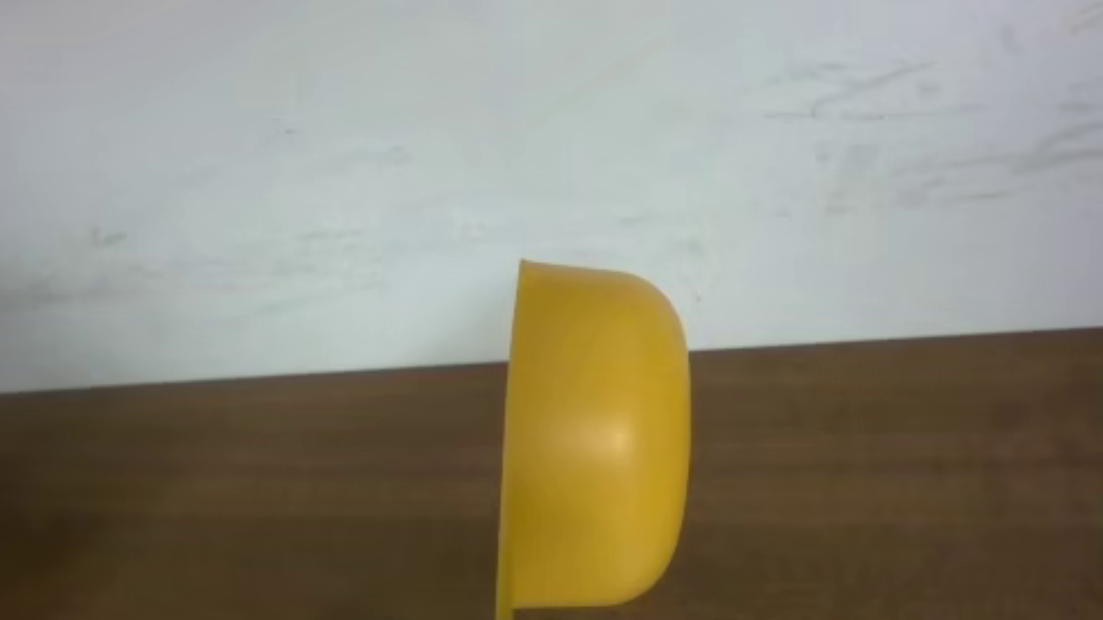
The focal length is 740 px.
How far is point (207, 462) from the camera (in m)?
0.644
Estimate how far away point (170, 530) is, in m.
0.603
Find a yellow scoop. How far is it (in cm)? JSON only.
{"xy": [599, 388], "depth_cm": 10.2}
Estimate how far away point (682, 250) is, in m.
0.489
